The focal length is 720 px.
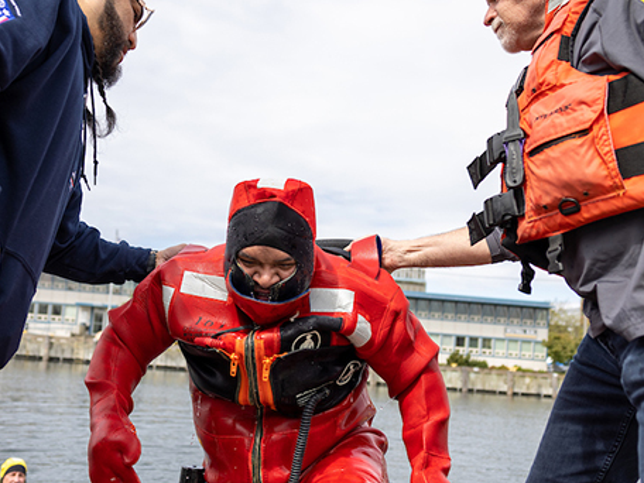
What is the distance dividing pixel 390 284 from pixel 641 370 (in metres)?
1.64

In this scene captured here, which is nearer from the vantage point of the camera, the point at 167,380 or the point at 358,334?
the point at 358,334

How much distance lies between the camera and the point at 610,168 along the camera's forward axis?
2.13m

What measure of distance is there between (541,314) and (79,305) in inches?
1521

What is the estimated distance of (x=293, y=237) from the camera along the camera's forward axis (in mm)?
3240

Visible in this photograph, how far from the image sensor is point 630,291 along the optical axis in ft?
6.80

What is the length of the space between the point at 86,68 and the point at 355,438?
7.33 ft

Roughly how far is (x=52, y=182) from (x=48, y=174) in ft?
0.16

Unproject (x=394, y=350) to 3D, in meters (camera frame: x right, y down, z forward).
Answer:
(0.35, 0.53, 3.51)

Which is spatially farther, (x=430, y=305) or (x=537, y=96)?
(x=430, y=305)

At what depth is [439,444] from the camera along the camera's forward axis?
341 cm

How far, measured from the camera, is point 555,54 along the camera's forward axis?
2.42m

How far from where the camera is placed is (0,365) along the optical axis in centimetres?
216

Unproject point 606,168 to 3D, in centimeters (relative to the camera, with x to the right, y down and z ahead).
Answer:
(82, -21, 214)

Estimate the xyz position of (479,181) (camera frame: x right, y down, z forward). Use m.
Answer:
(0.62, -0.24, 2.88)

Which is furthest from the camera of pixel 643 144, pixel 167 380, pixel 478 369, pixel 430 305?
pixel 430 305

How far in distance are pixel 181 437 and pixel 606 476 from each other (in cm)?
1731

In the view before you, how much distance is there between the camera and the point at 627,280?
2123mm

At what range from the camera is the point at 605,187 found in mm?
2145

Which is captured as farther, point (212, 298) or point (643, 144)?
point (212, 298)

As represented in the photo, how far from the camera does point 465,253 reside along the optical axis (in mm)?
3371

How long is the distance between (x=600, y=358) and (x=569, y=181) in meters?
0.71

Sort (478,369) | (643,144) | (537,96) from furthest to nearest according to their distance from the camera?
(478,369) → (537,96) → (643,144)
